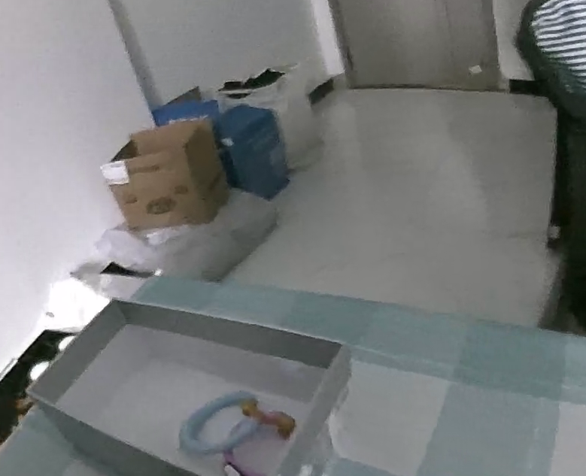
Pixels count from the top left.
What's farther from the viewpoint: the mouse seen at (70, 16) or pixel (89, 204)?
no mouse visible
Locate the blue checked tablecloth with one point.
(482, 447)
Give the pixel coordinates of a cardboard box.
(174, 180)
